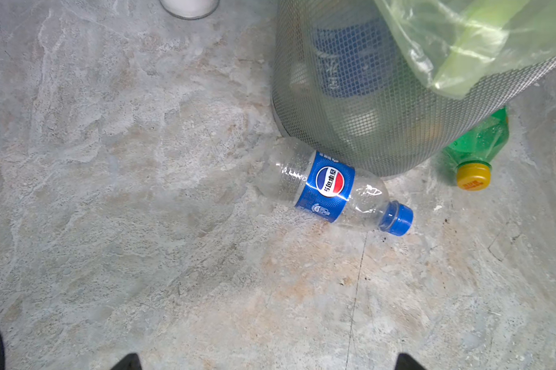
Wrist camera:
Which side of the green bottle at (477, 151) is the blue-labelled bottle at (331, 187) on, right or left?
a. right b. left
b.
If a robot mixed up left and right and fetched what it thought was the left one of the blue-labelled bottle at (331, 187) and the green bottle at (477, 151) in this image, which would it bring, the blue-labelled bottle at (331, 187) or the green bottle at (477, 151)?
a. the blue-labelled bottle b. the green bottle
b.
